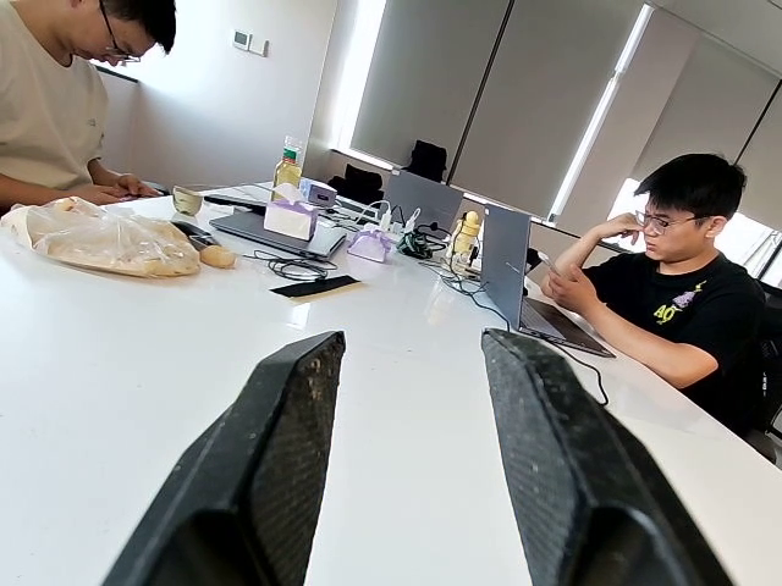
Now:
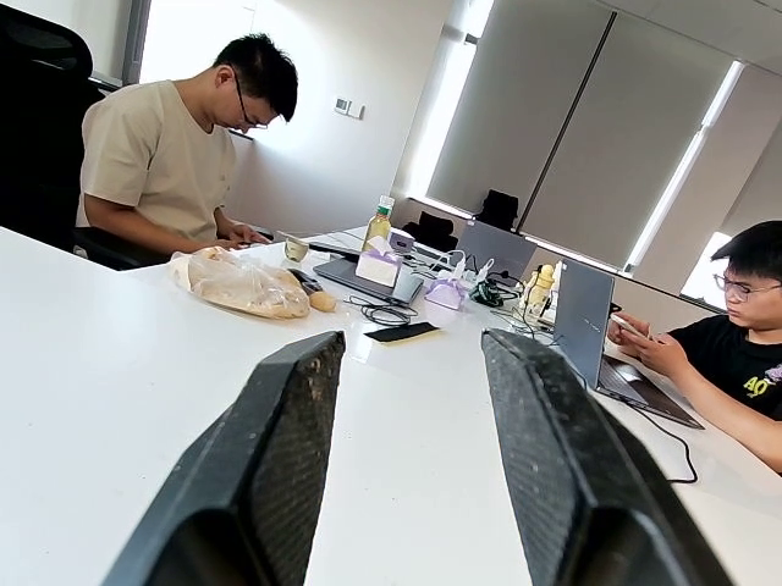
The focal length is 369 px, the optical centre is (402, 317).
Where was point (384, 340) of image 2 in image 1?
[294, 295]
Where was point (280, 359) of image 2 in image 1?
on the gripper
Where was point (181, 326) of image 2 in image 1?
[16, 292]
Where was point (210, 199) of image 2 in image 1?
[78, 148]
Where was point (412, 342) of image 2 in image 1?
[328, 296]
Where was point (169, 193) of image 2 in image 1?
[20, 141]
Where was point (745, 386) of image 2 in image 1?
[655, 314]
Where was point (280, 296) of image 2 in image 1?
[156, 250]
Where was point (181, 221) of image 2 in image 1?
[43, 175]
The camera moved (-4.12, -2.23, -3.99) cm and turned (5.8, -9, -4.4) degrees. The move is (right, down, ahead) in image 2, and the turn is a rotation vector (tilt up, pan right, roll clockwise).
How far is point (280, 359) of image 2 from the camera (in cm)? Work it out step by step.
Same point in image 1: it moves with the camera, so can't triangulate
Depth ~ 7.4 cm
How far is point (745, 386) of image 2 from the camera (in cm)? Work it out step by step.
Same point in image 1: (655, 314)
Lens distortion: small
Corrected for the turn = (655, 314) rotated by (-5.8, 9, 4.4) degrees = (752, 378)
Shift in y = 378 - 386 = -8 px, too small to triangulate
Depth ~ 89.0 cm
